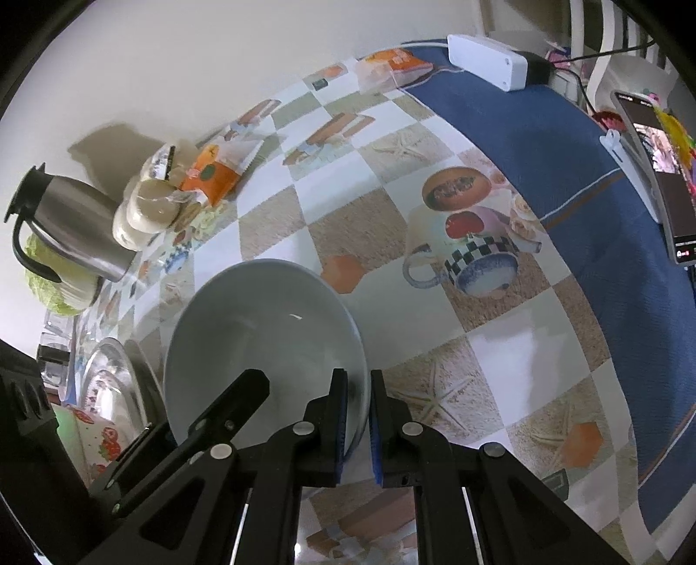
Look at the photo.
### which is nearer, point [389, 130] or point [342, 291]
Point [342, 291].

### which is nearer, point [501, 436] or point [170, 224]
Point [501, 436].

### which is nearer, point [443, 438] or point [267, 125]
Point [443, 438].

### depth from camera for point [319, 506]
5.6 inches.

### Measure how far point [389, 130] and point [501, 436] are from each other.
10.2 inches.

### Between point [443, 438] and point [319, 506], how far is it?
4.9 inches.

